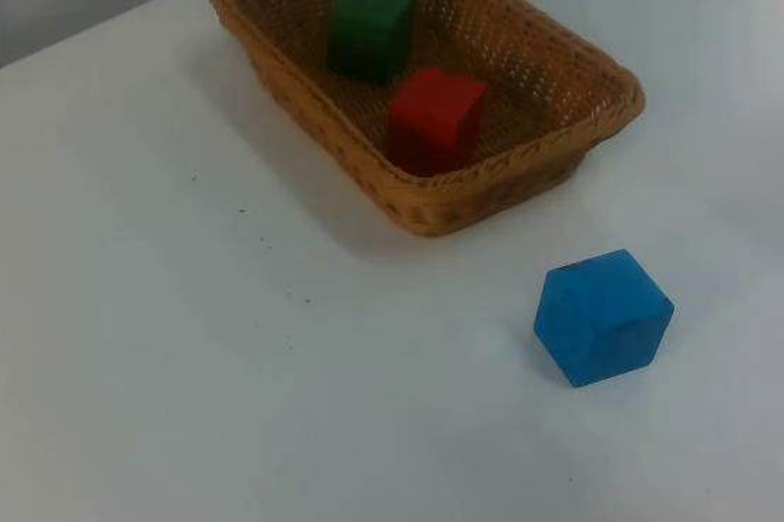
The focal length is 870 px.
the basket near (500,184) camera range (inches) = 21
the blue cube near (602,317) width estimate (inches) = 3
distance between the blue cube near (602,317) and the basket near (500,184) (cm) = 11
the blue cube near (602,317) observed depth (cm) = 46
